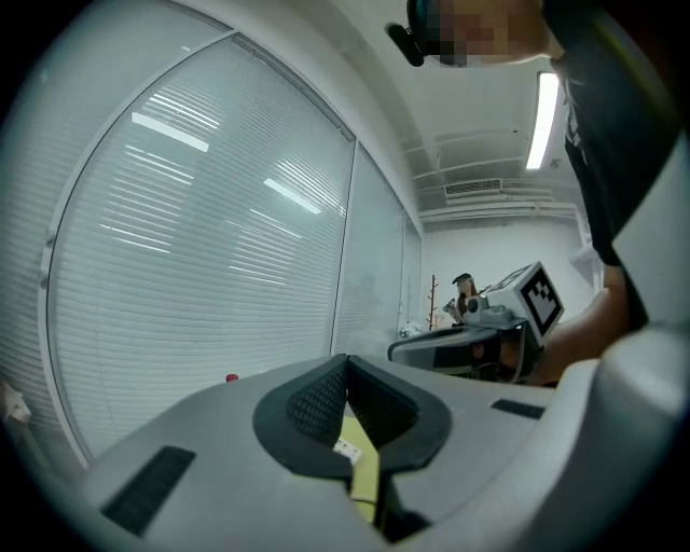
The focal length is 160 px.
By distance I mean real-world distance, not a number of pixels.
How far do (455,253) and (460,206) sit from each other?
0.814m

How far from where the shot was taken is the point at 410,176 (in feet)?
7.446

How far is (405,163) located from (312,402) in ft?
9.472

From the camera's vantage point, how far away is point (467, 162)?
1.976 meters

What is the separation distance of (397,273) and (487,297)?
153.7 cm

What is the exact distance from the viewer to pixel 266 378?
67 mm

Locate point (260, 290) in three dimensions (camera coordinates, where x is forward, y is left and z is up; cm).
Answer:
(57.5, 32.3, -5.8)

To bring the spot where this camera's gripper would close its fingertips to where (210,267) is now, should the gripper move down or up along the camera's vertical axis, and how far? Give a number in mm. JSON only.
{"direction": "up", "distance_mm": 77}

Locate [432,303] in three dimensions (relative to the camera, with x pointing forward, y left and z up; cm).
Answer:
(248.8, -144.8, -47.0)

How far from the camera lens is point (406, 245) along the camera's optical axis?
195.1 centimetres

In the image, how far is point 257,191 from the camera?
54.3cm

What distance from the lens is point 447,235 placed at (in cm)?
265.9

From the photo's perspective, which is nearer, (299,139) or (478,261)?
(299,139)

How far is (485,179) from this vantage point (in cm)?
174.1

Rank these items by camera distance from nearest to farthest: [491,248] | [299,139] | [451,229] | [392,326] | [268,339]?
[268,339]
[299,139]
[392,326]
[491,248]
[451,229]

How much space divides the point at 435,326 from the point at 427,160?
2727 mm

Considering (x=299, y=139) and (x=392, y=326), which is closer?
(x=299, y=139)

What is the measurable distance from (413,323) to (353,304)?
1.339m

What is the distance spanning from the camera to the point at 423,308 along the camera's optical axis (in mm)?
2553

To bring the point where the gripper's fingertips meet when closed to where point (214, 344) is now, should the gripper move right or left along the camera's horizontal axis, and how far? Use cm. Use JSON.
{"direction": "left", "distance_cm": 44.3}

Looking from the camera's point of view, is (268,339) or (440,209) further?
(440,209)

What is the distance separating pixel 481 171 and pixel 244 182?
344.5cm

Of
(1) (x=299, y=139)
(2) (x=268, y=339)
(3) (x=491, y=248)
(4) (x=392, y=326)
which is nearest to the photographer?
(2) (x=268, y=339)

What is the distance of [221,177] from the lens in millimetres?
431

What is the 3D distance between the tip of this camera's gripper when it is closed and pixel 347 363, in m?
0.013

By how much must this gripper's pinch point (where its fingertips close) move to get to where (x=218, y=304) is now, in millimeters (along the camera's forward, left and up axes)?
(341, 425, -43)

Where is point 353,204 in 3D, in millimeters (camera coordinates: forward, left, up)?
(1033, -51, 474)
